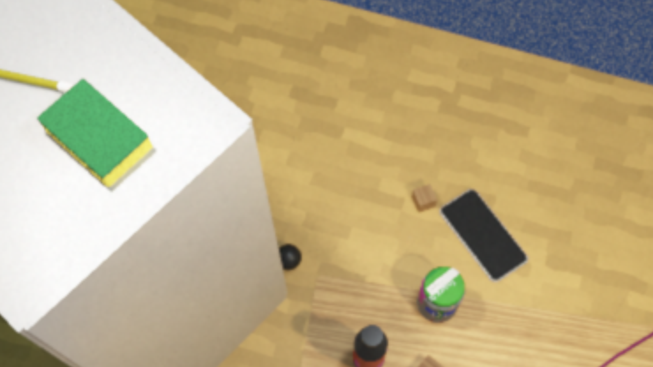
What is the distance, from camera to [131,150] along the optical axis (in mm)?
746

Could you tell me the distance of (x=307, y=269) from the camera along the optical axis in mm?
1328

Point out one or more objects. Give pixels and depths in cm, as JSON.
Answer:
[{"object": "jar", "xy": [440, 293], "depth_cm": 120.2}, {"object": "bottle", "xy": [369, 350], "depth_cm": 114.0}, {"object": "phone", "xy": [484, 235], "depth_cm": 133.8}]

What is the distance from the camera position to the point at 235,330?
1209mm

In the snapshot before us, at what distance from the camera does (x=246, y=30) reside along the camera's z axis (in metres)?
1.51

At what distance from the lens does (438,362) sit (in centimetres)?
126.1

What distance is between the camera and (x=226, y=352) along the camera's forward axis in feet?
4.10

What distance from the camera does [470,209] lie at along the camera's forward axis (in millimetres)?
1357

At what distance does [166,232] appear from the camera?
794 mm
